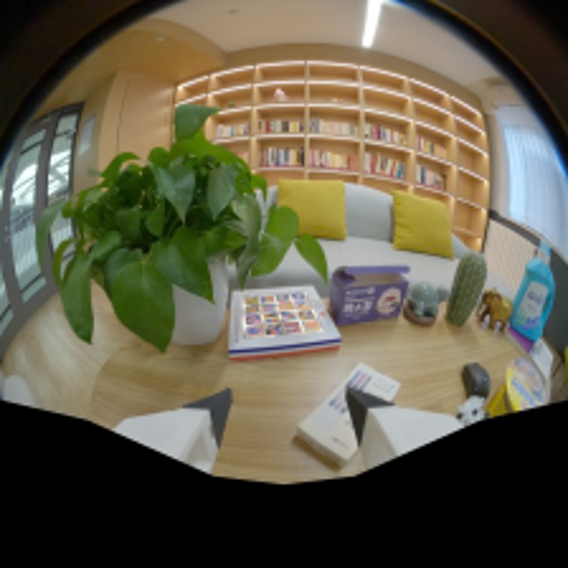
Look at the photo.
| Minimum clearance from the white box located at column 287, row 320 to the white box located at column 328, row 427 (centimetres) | 7 cm |
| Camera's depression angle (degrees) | 27 deg |
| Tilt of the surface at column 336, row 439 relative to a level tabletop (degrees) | 1 deg |
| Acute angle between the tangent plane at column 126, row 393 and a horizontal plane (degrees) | 0 deg |
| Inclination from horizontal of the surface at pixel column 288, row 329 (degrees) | 4 deg |
